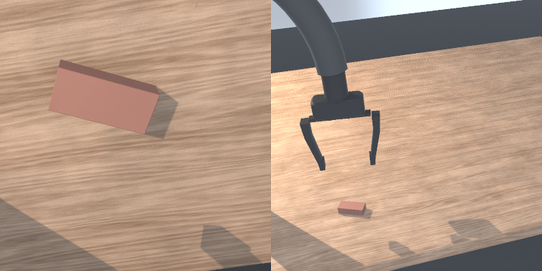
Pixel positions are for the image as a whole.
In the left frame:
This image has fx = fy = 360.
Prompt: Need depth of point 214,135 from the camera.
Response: 23.4 centimetres

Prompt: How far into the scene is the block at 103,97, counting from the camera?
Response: 19.7 centimetres

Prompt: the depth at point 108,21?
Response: 19.5 centimetres

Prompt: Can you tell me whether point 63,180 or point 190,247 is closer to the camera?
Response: Point 63,180

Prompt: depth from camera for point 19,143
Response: 22.1 centimetres

